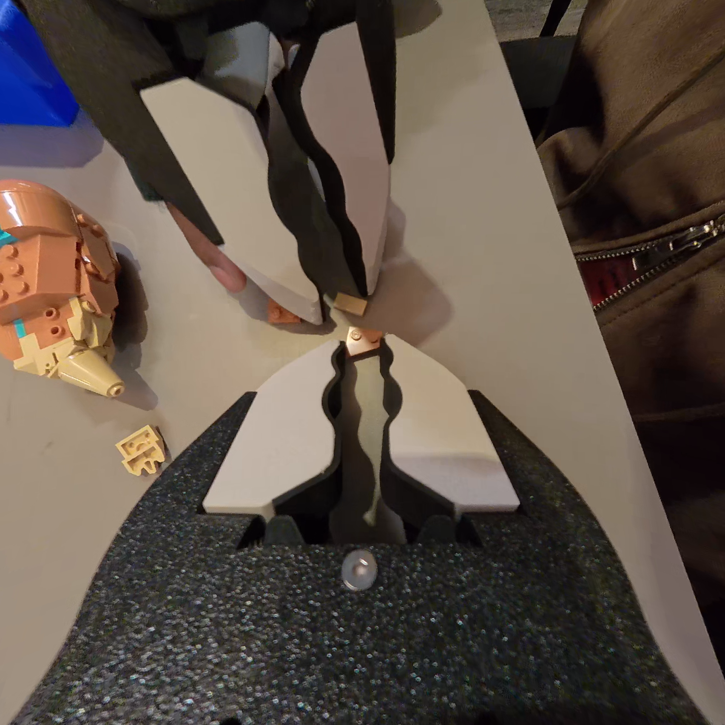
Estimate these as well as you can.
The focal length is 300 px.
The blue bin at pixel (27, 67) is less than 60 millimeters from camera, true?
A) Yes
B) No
B
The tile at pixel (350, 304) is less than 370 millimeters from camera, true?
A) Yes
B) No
A
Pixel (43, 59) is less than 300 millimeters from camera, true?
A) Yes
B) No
A
